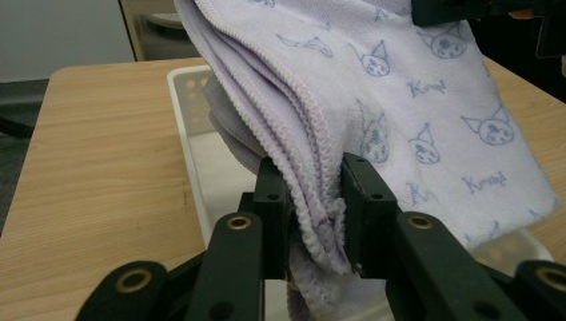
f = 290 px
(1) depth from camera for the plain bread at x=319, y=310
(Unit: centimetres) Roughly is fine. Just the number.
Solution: Can't see any plain bread
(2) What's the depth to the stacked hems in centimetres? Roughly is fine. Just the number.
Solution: 9
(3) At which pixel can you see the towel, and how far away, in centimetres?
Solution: x=401, y=100, 17 centimeters
